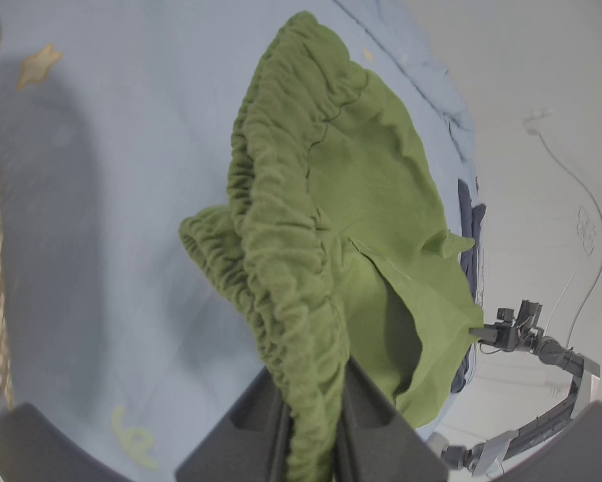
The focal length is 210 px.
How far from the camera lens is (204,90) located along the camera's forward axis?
115 millimetres

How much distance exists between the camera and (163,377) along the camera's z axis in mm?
90

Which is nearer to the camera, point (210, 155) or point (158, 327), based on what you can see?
point (158, 327)

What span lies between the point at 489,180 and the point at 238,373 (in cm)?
135.1

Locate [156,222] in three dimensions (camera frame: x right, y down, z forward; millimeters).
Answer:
(-79, -10, 98)

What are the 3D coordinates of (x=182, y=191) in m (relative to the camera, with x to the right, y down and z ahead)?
(-0.068, -0.028, 0.107)

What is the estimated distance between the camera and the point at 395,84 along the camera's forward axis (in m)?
0.326

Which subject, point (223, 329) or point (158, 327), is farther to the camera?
point (223, 329)

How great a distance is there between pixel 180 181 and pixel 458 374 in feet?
2.538

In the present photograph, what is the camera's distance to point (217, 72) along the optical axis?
0.120 metres

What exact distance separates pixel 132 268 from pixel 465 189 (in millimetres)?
783

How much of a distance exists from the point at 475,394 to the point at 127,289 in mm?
1224

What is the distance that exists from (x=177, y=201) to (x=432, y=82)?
687mm

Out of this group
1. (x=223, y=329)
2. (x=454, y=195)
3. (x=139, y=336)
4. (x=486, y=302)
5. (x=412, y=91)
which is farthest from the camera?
(x=486, y=302)

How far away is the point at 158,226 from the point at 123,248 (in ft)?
0.073

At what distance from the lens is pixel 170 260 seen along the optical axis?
3.98 inches

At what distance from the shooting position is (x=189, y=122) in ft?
0.358

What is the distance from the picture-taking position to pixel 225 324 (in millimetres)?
117

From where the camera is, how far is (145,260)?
0.093 metres

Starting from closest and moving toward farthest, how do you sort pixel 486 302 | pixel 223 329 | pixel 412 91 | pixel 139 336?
1. pixel 139 336
2. pixel 223 329
3. pixel 412 91
4. pixel 486 302

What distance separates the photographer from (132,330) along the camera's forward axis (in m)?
0.085

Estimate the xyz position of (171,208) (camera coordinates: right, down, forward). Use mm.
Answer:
(-72, -18, 103)

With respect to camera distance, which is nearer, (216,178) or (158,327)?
(158,327)
